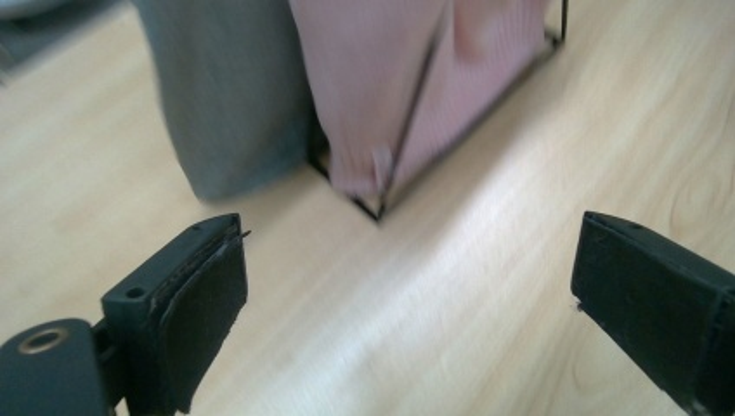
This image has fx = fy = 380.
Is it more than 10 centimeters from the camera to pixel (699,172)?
Yep.

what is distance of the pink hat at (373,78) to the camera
15.4 centimeters.

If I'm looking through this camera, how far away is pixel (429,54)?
15.7 centimeters.

